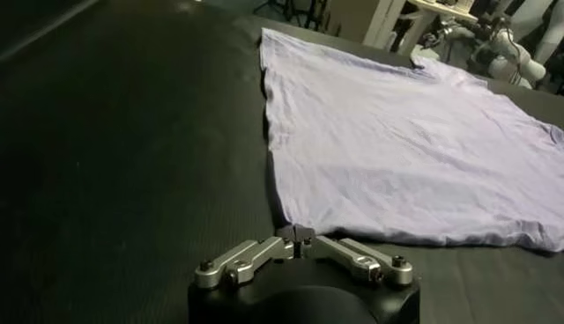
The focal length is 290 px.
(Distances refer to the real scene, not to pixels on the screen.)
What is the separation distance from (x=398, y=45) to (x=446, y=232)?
2430 mm

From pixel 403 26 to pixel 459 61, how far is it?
183.6 cm

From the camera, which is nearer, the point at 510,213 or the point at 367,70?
the point at 510,213

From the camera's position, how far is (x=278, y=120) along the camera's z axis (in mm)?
337

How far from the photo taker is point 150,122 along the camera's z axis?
0.925 feet

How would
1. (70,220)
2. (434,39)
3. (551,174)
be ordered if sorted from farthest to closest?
(434,39) > (551,174) > (70,220)

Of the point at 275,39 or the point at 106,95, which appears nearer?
the point at 106,95

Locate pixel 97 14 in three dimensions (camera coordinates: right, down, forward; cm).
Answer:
(-26.9, -21.6, 41.7)

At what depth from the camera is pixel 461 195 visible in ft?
1.058

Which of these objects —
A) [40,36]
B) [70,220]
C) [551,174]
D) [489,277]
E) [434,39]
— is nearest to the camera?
[70,220]

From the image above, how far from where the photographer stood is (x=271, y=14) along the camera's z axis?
3.135m

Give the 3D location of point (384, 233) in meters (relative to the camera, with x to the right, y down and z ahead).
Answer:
(0.089, 0.061, 0.250)

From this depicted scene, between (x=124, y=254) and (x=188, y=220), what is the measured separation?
0.152ft

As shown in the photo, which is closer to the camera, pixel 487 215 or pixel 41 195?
pixel 41 195

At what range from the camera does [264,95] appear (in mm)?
375

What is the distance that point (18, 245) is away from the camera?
17.3cm

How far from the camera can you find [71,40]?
35.1 cm

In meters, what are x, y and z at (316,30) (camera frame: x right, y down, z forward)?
(0.258, -0.989, 2.151)

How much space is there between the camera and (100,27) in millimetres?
392

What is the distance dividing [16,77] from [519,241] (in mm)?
526

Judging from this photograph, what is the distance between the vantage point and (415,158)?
356 millimetres

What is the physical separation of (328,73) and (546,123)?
18.39 inches

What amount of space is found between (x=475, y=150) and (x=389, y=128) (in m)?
0.136
